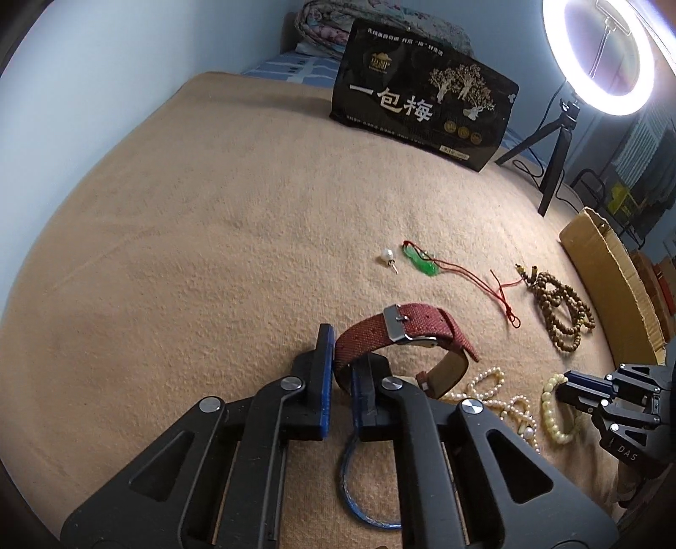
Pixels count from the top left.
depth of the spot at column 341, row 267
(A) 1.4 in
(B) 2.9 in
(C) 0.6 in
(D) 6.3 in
D
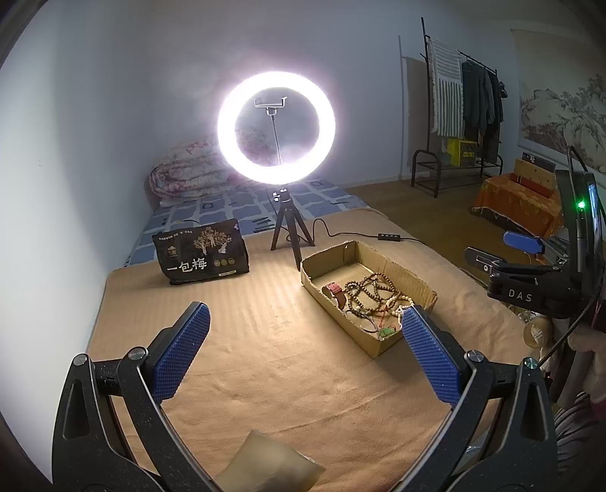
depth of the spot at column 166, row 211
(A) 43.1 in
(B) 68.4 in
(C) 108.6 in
A
